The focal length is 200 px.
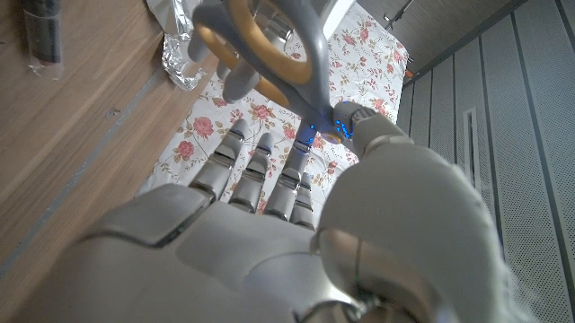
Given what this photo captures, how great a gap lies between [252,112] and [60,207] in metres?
0.54

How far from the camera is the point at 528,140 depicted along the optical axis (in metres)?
1.10

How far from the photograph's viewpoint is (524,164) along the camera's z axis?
1.08 m

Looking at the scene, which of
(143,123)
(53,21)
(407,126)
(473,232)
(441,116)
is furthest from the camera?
(407,126)

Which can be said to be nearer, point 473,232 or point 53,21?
point 473,232

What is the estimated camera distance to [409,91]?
6.931 feet

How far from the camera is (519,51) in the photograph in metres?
1.33

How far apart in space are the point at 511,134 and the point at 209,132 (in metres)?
1.65

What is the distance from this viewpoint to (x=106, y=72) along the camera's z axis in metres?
0.27

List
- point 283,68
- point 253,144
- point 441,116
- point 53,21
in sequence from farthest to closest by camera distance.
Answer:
point 441,116
point 253,144
point 53,21
point 283,68

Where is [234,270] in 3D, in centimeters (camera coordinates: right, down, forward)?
(-1.5, 2.5, 5.4)

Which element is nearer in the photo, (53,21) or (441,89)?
(53,21)

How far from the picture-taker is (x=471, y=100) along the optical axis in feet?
4.88

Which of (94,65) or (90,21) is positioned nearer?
(90,21)

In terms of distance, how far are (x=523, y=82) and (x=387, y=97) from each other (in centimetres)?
97.2

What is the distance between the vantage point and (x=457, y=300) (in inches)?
1.41

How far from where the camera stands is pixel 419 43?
1.87 meters

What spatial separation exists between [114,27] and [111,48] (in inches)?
0.99

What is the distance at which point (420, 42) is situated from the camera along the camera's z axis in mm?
1865

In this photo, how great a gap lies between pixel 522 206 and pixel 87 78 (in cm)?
163.3

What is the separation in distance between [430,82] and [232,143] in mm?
2349

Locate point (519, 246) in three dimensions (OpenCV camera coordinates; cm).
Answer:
(109.4, 34.6, 96.1)

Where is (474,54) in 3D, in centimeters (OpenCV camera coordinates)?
(148.3, -85.5, 162.1)
